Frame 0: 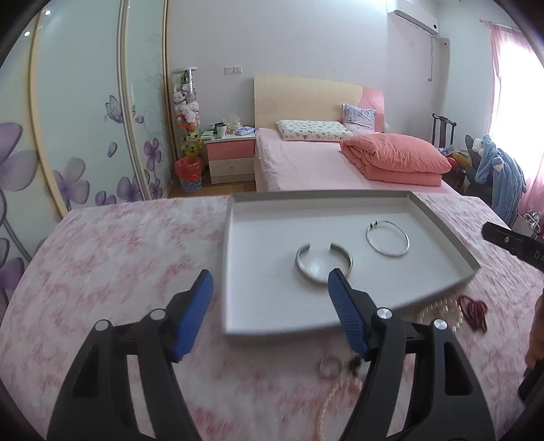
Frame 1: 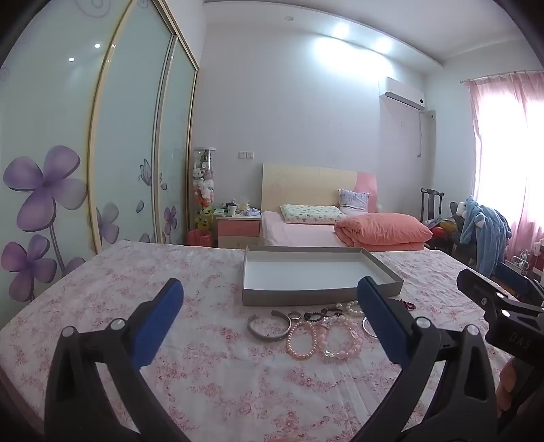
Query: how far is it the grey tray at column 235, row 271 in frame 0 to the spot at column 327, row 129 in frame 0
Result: 180.9 cm
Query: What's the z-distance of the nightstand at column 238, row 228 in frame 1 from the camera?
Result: 215.8 cm
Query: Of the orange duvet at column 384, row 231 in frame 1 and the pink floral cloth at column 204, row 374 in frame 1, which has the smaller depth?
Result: the pink floral cloth
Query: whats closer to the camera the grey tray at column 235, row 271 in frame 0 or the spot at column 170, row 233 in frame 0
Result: the grey tray at column 235, row 271 in frame 0
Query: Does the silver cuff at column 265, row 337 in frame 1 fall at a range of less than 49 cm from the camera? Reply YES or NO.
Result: YES
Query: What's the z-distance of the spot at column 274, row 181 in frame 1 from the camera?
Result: 237.4 cm
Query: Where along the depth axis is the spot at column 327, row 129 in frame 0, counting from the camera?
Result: 170.8 cm
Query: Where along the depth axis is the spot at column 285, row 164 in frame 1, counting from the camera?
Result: 241.0 cm
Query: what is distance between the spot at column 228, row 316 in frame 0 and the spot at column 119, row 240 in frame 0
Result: 22.3 cm
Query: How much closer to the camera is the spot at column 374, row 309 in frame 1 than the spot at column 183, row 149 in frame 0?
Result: 178.3 cm
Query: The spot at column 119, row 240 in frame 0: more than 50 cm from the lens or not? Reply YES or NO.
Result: NO
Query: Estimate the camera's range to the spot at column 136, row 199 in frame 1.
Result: 122.7 cm
